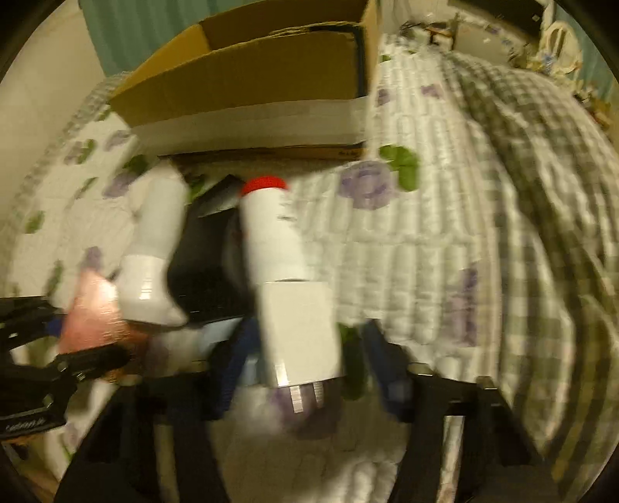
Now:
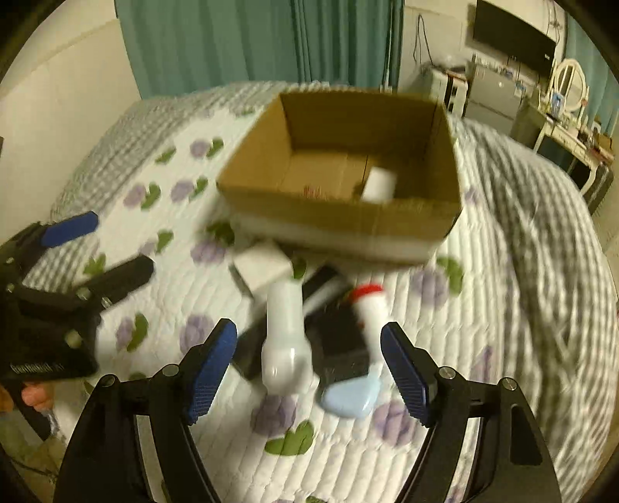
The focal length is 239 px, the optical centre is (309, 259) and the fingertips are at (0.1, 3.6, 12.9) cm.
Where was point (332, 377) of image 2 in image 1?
[189, 308]
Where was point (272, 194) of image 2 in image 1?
[145, 82]
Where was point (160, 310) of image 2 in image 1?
[64, 250]
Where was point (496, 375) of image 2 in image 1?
[489, 318]
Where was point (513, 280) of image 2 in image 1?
[501, 173]
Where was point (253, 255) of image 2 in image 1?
[148, 174]
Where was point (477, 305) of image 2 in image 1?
[444, 205]
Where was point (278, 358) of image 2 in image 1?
[129, 269]
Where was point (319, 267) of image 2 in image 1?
[220, 179]
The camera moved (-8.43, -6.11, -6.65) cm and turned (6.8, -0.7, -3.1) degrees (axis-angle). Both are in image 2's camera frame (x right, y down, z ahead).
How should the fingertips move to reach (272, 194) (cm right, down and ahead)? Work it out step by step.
In image 1: (145, 82)
Lens distortion: too large to triangulate
Depth by eye ≈ 18.8 cm
Right of the camera ≈ -3.0 cm
Down from the camera ≈ -5.3 cm
Offset = (right, down, depth) - fingertips = (-3.0, -5.3, 18.8) - (0.1, 3.6, 12.9) = (-3.1, -8.9, 5.9) cm
Between the fingers? no
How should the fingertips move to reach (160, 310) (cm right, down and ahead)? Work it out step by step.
In image 1: (64, 250)
Lens distortion: too large to triangulate
Depth by eye ≈ 22.8 cm
Right of the camera ≈ -16.8 cm
Down from the camera ≈ 5.7 cm
Offset = (right, down, depth) - fingertips = (-16.8, 5.7, 22.8) - (0.1, 3.6, 12.9) = (-16.9, 2.1, 9.9) cm
Between the fingers? no
